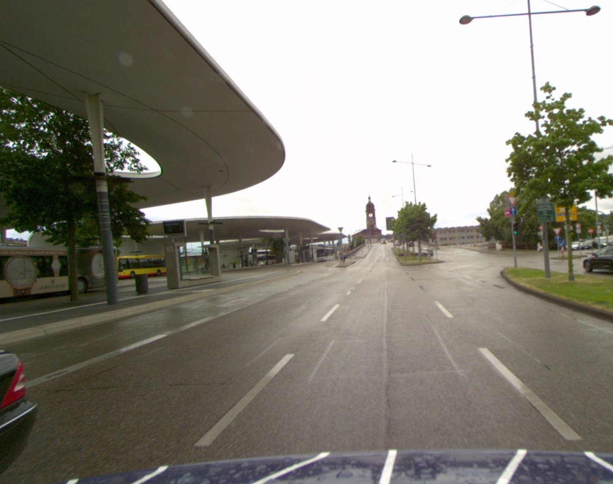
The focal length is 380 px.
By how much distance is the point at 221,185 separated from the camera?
30.6m

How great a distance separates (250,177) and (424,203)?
22.0m

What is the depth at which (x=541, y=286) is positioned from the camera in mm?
13138

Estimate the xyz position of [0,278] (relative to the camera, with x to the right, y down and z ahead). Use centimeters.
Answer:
(-1455, 189, 2296)

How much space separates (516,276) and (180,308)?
15.7 meters

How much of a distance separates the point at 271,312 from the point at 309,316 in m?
1.87

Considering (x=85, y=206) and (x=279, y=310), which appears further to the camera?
(x=85, y=206)

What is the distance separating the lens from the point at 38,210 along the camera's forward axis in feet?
55.6

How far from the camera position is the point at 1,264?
25303 mm

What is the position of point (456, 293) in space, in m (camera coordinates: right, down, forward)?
(5.95, 2.00, 14.08)

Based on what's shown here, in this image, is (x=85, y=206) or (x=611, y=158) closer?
(x=611, y=158)

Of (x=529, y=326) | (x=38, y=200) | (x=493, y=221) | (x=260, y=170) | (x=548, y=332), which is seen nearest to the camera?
(x=548, y=332)

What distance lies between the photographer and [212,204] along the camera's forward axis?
31026mm

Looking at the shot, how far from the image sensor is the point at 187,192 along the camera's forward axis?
109ft

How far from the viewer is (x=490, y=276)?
67.8 feet

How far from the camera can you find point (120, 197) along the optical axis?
1990cm

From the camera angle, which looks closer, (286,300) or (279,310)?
(279,310)

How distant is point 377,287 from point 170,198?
926 inches

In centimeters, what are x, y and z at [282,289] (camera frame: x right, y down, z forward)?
(-94, 241, 2006)

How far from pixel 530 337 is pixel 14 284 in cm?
2483

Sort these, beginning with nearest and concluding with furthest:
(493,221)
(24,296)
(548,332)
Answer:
(548,332)
(24,296)
(493,221)

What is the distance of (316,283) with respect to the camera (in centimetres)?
2238

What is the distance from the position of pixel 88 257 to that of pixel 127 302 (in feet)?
42.2
